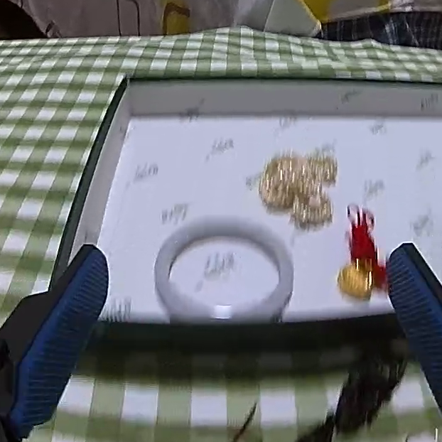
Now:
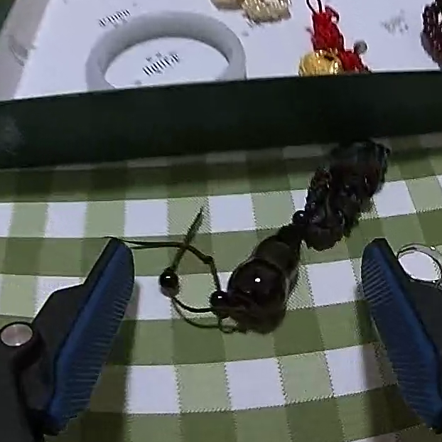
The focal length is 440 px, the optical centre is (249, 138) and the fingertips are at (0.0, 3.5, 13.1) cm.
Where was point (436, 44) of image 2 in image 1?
out of view
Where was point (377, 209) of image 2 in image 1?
[394, 409]
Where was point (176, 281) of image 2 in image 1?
out of view
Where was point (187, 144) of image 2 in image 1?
[243, 347]
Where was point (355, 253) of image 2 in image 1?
[373, 440]
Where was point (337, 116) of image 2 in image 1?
[367, 334]
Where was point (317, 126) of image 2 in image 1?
[350, 336]
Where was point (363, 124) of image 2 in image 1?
[388, 331]
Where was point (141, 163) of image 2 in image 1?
[204, 359]
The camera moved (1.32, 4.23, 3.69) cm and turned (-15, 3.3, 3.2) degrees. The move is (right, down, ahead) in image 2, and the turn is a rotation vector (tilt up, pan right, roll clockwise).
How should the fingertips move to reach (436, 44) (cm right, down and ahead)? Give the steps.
In image 1: out of view, so can't triangulate
Depth ≈ 20.4 cm
Right of the camera ≈ 9.5 cm
Down from the camera ≈ -4.8 cm
Offset = (right, down, depth) − fingertips = (9.5, -4.8, 20.4) − (0.0, 3.5, 13.1) = (9.5, -8.3, 7.3) cm
Between the fingers? no
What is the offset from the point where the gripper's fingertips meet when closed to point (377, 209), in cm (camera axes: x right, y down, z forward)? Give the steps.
In image 1: (394, 409)
Lens distortion: too large to triangulate
Depth ≈ 14.9 cm
Right of the camera ≈ 4.5 cm
Down from the camera ≈ 2.5 cm
Offset = (right, down, depth) − fingertips = (4.5, 2.5, 14.9) − (0.0, 3.5, 13.1) = (4.5, -1.0, 1.8) cm
Between the fingers? no
